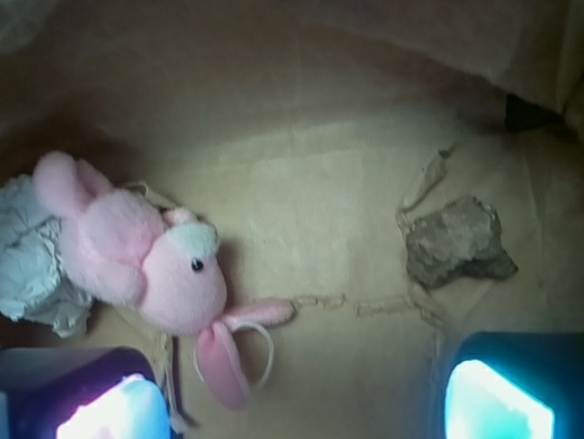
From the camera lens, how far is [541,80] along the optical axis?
0.09m

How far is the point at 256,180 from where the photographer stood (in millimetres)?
161

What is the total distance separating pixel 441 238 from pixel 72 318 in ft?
0.47

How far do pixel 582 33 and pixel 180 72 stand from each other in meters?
0.13

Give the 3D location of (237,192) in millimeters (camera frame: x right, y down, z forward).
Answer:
(-23, -11, 161)

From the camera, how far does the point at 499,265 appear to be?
0.13 m

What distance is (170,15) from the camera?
0.12 metres

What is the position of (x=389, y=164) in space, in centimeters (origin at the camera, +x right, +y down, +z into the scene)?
(4.0, -2.3, 15.6)

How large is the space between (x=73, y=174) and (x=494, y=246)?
5.58 inches

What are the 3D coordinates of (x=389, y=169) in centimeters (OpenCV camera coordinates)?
(4.0, -2.1, 15.5)

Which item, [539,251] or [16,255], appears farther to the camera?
[539,251]

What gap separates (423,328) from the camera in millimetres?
145

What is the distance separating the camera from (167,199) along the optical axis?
16.4 centimetres

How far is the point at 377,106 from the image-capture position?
6.17 inches

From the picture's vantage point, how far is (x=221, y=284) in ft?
0.45

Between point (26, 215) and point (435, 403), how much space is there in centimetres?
16.6

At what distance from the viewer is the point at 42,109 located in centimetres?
13.3

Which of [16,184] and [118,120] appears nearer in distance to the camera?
[16,184]

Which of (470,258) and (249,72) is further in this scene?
(249,72)

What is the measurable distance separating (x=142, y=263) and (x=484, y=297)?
12.9 centimetres

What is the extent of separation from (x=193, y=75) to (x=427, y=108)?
0.311 feet
